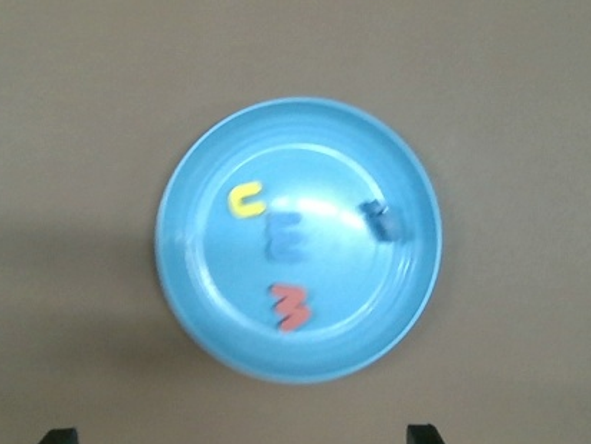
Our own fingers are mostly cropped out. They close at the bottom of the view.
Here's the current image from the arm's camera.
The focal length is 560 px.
[INFO] the blue plate at x=301, y=232 along-axis offset from the jaw tips (millimeters): 245
[INFO] jaw alignment to the blue plate at x=301, y=232 (millimeters): right by 28, up by 31
